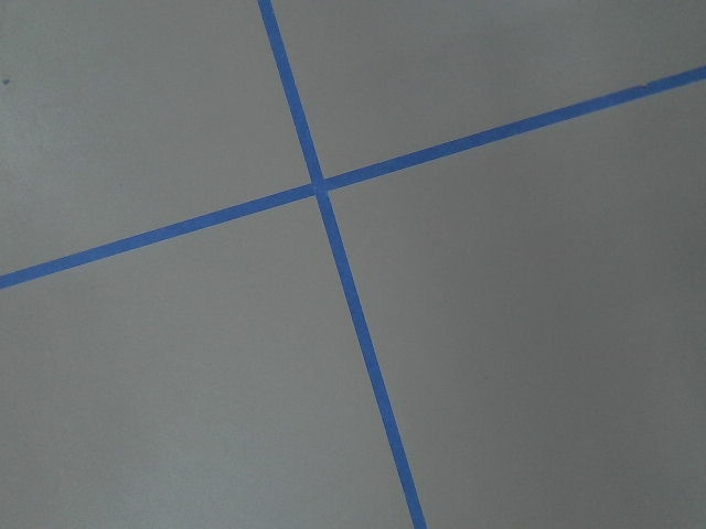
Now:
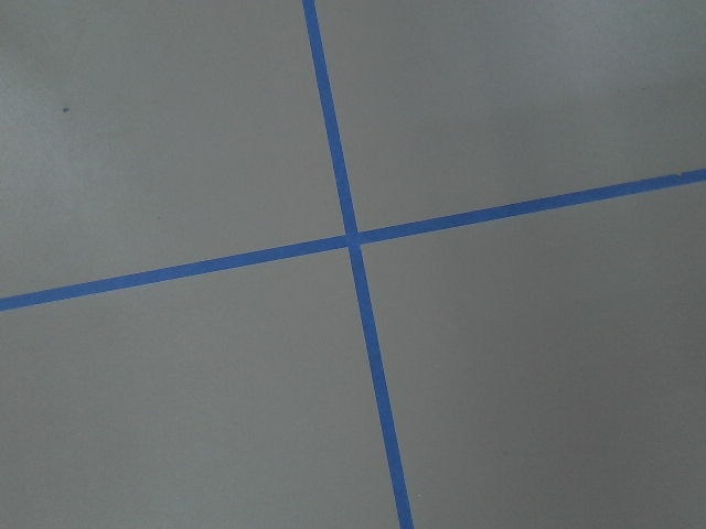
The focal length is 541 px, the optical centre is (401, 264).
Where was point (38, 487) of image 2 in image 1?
[46, 458]
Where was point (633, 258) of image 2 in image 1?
[604, 177]
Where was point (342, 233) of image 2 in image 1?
[308, 181]
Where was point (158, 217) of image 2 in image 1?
[119, 184]
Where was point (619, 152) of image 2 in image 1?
[584, 68]
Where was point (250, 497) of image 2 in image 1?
[251, 446]
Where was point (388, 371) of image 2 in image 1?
[369, 314]
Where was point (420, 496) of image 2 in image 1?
[412, 428]
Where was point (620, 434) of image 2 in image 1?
[600, 351]
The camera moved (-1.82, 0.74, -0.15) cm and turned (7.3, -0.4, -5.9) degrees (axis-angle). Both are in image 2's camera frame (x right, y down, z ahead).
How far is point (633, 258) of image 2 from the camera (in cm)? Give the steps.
Same point in image 1: (604, 177)
Lens distortion: small
Without the rotation = (604, 177) rotated by (-7.3, 0.4, 5.9) degrees = (611, 268)
Parallax in x = 611 - 633 = -22 px
Pixels from centre = 611 - 401 = 210 px
Depth = (focal length × move right - pixels from centre × move ahead) / parallax = (541 × (-1.82) - 210 × (-0.15)) / (-22) = (-984.62 - (-31.5)) / (-22) = -953.12 / (-22) = 43.3 cm
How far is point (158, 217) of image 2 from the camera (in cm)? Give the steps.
Same point in image 1: (119, 184)
Lens distortion: small
Without the rotation = (119, 184) rotated by (-7.3, 0.4, 5.9) degrees = (134, 226)
Parallax in x = 134 - 158 = -24 px
Pixels from centre = 134 - 401 = -267 px
Depth = (focal length × move right - pixels from centre × move ahead) / parallax = (541 × (-1.82) - (-267) × (-0.15)) / (-24) = (-984.62 - 40.05) / (-24) = -1024.67 / (-24) = 42.7 cm
